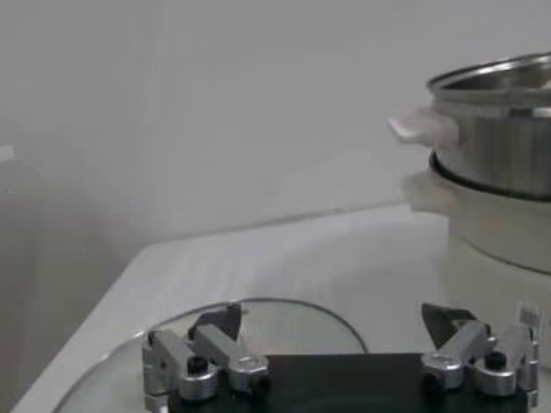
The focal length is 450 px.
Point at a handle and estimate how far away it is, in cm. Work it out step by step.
Location: (431, 129)
Endpoints: (391, 128), (458, 128)
Apparent size = 458 - 391 = 67 px
Actual size ≈ 5.4 cm
Distance from the camera = focal length · actual size / apparent size = 450 · 5.4 / 67 = 36.3 cm
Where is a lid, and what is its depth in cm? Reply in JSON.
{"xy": [287, 327], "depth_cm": 46.3}
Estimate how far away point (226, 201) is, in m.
0.75
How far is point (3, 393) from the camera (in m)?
0.87
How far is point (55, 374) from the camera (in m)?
0.46
